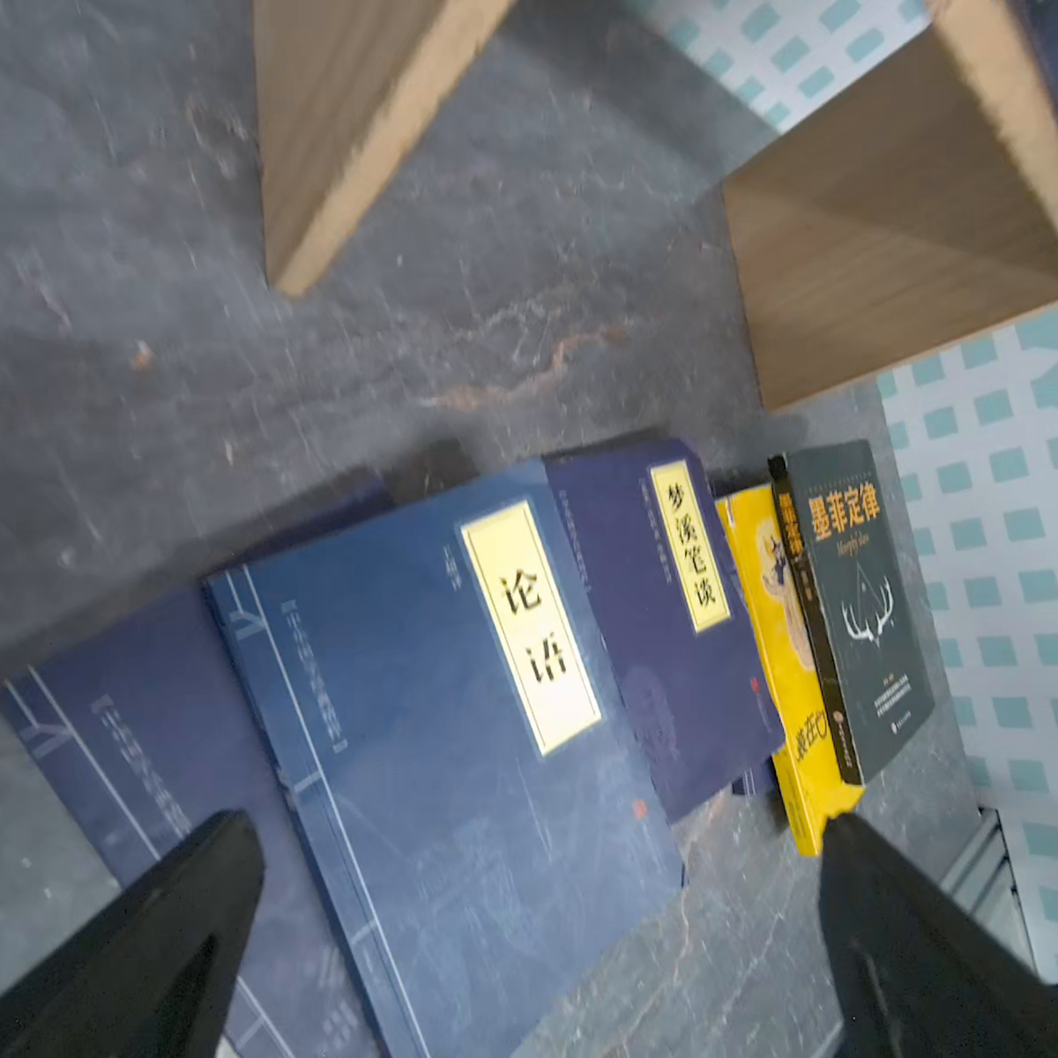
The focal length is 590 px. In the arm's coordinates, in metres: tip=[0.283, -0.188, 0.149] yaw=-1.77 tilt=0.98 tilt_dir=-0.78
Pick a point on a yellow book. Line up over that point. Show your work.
Yellow book: at (808, 777)
Where the gripper would land: (276, 784)
Offset right in the image ≈ 0.320 m
Offset up in the image ≈ -0.017 m
Image right, in the arm's axes = (cos(yaw), sin(yaw)) = (cos(-1.77), sin(-1.77)) = (-0.198, -0.980)
Image up, in the arm's axes = (-sin(yaw), cos(yaw)) = (0.980, -0.198)
Move = offset right * image right + offset up * image up = 0.320 * (-0.198, -0.980) + (-0.017) * (0.980, -0.198) = (-0.080, -0.310) m
Target = tip + move = (0.283, -0.188) + (-0.080, -0.310) = (0.203, -0.498) m
Distance to move = sqrt((-0.080)^2 + (-0.310)^2) = 0.320 m
Already lined up (within 0.02 m)? 0.320 >= 0.02, so no
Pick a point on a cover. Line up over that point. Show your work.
Cover: at (414, 641)
Where the gripper would land: (276, 784)
Offset right in the image ≈ 0.041 m
Offset up in the image ≈ 0.044 m
Image right, in the arm's axes = (cos(yaw), sin(yaw)) = (cos(-1.77), sin(-1.77)) = (-0.198, -0.980)
Image up, in the arm's axes = (-sin(yaw), cos(yaw)) = (0.980, -0.198)
Move = offset right * image right + offset up * image up = 0.041 * (-0.198, -0.980) + 0.044 * (0.980, -0.198) = (0.035, -0.049) m
Target = tip + move = (0.283, -0.188) + (0.035, -0.049) = (0.318, -0.237) m
Distance to move = sqrt(0.035^2 + (-0.049)^2) = 0.060 m
Already lined up (within 0.02 m)? 0.060 >= 0.02, so no
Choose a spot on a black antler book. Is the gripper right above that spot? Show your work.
Black antler book: at (832, 504)
Where the gripper would land: (276, 784)
Offset right in the image ≈ 0.361 m
Offset up in the image ≈ 0.152 m
Image right, in the arm's axes = (cos(yaw), sin(yaw)) = (cos(-1.77), sin(-1.77)) = (-0.198, -0.980)
Image up, in the arm's axes = (-sin(yaw), cos(yaw)) = (0.980, -0.198)
Move = offset right * image right + offset up * image up = 0.361 * (-0.198, -0.980) + 0.152 * (0.980, -0.198) = (0.077, -0.384) m
Target = tip + move = (0.283, -0.188) + (0.077, -0.384) = (0.360, -0.572) m
Distance to move = sqrt(0.077^2 + (-0.384)^2) = 0.392 m
Lined up (within 0.02 m)? 0.392 >= 0.02, so no
